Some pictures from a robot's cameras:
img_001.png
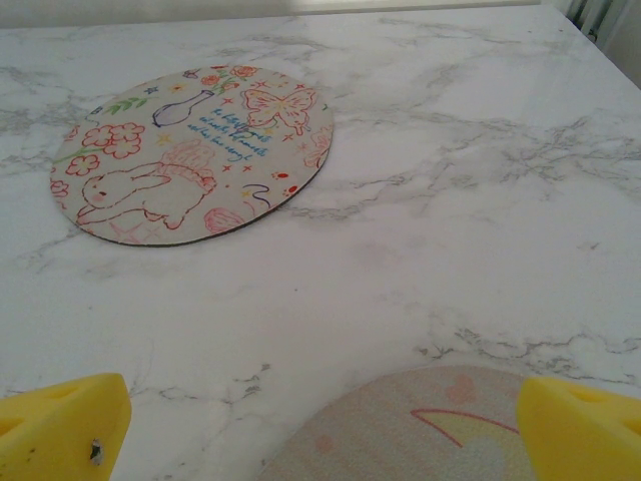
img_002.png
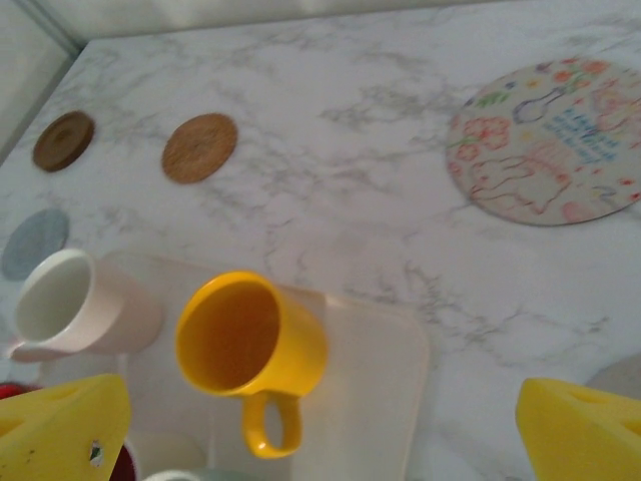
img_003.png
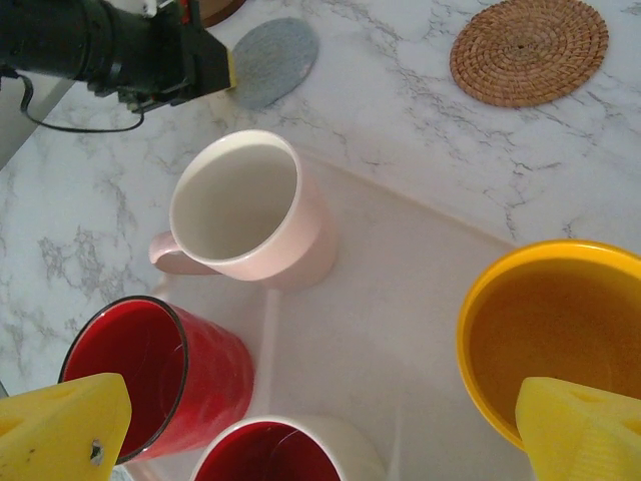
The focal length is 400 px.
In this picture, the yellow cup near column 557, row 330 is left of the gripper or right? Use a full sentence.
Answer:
Compared with the jaws, the yellow cup near column 557, row 330 is off to the right.
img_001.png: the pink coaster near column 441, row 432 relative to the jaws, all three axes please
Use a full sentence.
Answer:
To bring the fingertips to the pink coaster near column 441, row 432, the gripper must move 44 millimeters to the right, 53 millimeters down and 34 millimeters forward.
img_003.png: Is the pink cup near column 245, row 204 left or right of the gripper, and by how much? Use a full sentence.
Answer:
To be in line with the pink cup near column 245, row 204, the fingertips should slide 52 millimeters to the left.
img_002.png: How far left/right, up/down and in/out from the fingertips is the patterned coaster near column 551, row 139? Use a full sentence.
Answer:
To bring the fingertips to the patterned coaster near column 551, row 139, the gripper must move 200 millimeters to the right, 12 millimeters up and 283 millimeters forward.
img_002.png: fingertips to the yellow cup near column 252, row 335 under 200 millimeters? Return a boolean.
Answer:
False
